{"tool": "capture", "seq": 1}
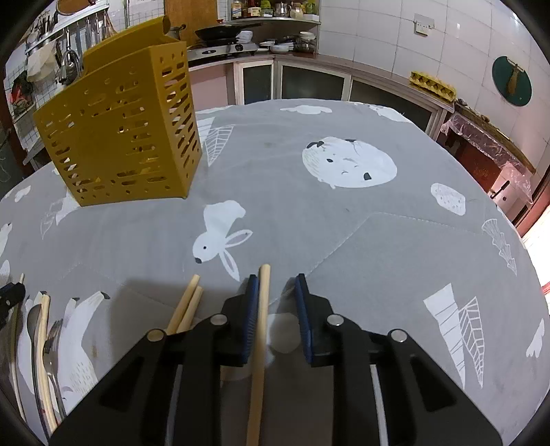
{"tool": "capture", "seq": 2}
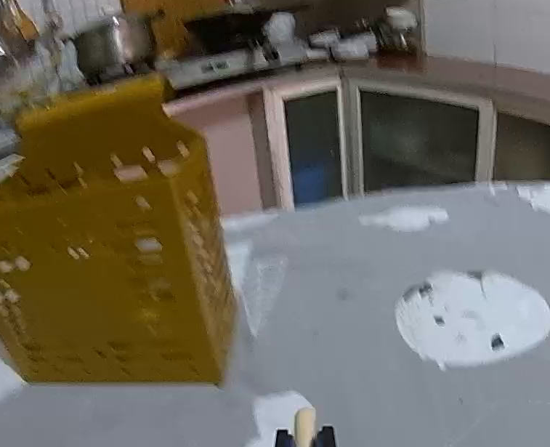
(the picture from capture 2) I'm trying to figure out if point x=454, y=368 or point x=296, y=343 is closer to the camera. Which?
Point x=454, y=368.
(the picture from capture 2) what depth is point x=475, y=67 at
Approximately 1.413 m.
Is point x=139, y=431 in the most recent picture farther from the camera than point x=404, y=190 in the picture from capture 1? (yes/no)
Yes.
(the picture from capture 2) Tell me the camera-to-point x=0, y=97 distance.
Approximately 1.259 m.
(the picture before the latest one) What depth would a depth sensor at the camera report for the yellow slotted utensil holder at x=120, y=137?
Approximately 0.120 m.
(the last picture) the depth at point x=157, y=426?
Approximately 0.222 m.
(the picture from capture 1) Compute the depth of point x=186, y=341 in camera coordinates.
Approximately 0.061 m.
